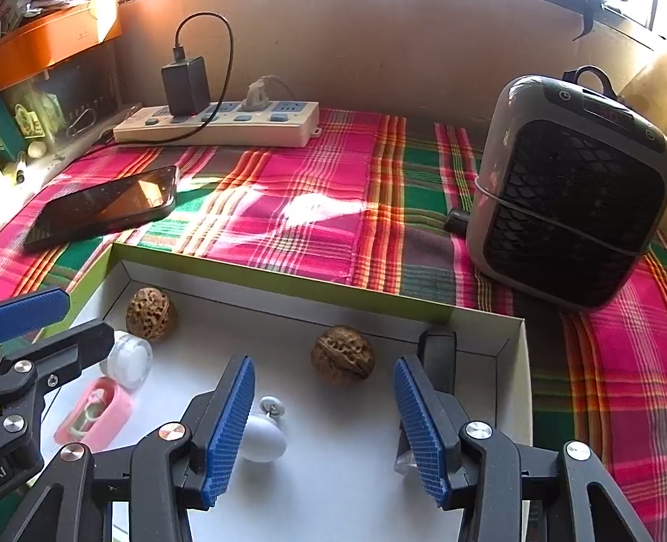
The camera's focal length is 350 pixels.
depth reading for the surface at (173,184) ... 10.9 in
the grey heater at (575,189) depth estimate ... 5.8 in
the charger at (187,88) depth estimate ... 13.0 in
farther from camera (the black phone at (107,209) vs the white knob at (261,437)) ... the black phone
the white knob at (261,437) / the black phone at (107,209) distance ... 9.5 in
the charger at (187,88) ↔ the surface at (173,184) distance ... 5.6 in
